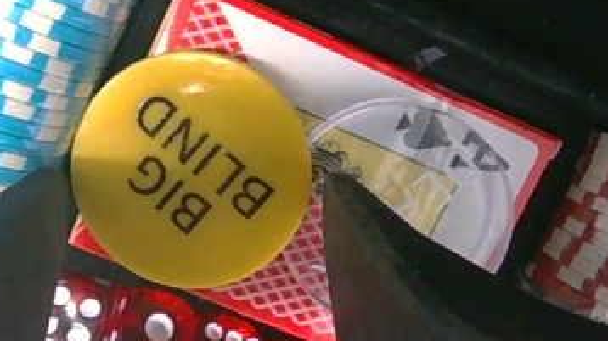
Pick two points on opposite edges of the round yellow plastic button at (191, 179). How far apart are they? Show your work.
Physical size ≈ 5.0 cm
Endpoints: (191, 51), (191, 289)
Size in pixels = 289 - 51 = 238 px
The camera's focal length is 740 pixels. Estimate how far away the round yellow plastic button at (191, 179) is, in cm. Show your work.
Depth = focal length × physical size / size in pixels = 740 × 5.0 / 238 = 15.5 cm
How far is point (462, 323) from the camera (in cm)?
7.2
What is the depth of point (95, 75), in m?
0.152
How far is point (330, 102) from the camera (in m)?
0.159
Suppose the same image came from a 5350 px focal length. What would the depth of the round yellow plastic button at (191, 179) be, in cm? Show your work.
Depth = focal length × physical size / size in pixels = 5350 × 5.0 / 238 = 112.4 cm
